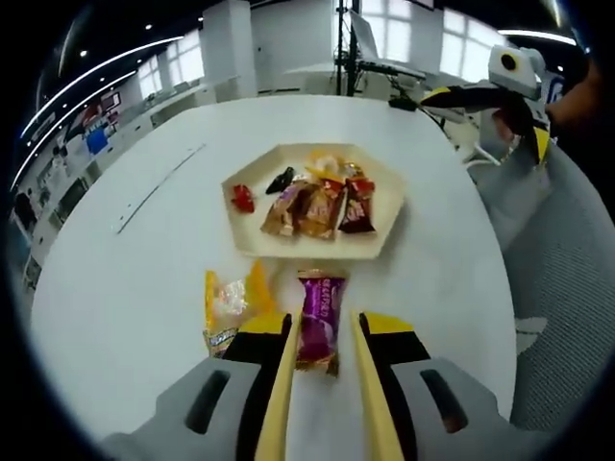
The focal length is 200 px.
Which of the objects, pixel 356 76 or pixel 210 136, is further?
pixel 356 76

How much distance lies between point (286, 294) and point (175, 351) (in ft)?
0.417

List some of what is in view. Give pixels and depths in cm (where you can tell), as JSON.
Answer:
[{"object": "white bench", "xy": [125, 279]}, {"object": "purple packet", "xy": [320, 317], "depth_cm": 14.0}]

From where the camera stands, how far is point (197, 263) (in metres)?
0.188

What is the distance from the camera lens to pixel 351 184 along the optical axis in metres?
0.238

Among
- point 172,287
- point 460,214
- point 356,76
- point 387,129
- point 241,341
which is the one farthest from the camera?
point 356,76

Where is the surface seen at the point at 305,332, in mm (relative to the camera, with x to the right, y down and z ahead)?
(-13, 77, 135)

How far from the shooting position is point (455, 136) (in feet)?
7.312

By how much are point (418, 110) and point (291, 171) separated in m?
0.579

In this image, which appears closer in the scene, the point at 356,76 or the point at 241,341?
the point at 241,341

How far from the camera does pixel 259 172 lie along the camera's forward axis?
26.6 centimetres

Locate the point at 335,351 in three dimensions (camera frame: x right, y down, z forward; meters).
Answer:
(0.010, 0.096, 0.136)

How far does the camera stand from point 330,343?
0.131 meters

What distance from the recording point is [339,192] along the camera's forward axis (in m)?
0.230

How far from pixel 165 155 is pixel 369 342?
0.594m

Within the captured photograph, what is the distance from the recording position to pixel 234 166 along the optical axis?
0.313m

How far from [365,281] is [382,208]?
0.093 m

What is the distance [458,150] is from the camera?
193.3 cm
